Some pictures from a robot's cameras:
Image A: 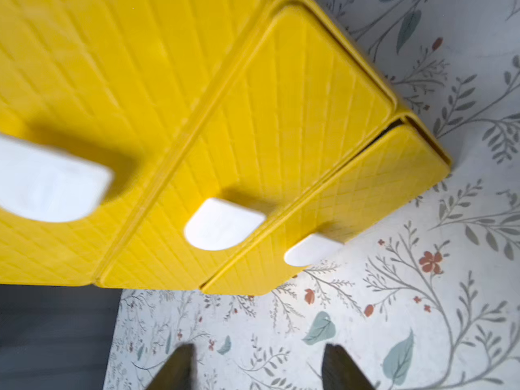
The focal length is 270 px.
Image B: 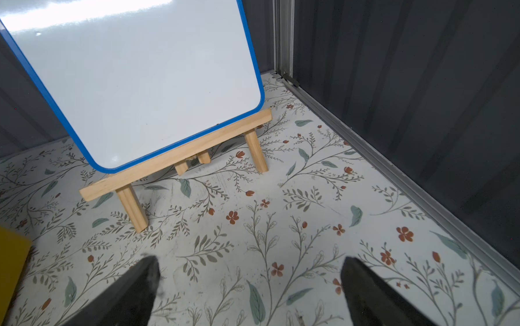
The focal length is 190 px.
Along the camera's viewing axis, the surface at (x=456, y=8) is 0.200 meters out.
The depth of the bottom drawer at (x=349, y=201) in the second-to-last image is 0.161 meters.
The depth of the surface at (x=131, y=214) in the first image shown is 0.129 meters.
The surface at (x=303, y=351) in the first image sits 0.221 meters from the camera.
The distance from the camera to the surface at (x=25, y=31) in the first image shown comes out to 0.072 meters.
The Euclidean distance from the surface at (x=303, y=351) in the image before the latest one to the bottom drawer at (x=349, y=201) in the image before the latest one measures 0.132 meters.
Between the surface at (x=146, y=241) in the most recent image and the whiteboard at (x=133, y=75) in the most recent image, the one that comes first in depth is the whiteboard at (x=133, y=75) in the most recent image.
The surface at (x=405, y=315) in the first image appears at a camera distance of 0.168 meters.
